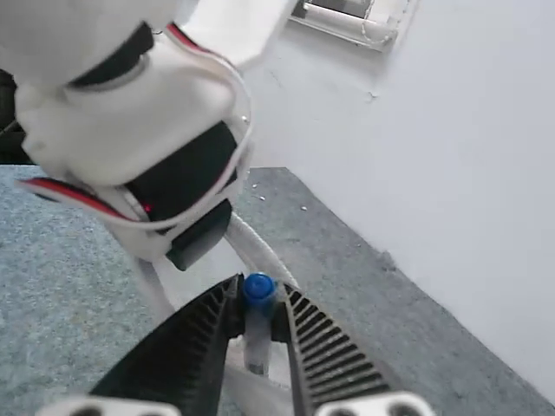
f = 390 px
nearer of the spot at pixel (x=203, y=312) and the spot at pixel (x=264, y=206) - The spot at pixel (x=203, y=312).
far object the spot at pixel (x=298, y=205) vs the blue-capped pen at (x=257, y=289) - The spot at pixel (x=298, y=205).
the spot at pixel (x=506, y=211) range from camera - 42 centimeters.
lens-to-spot at pixel (x=450, y=133) distance - 46 centimeters.
the spot at pixel (x=384, y=20) camera distance - 53 centimeters.
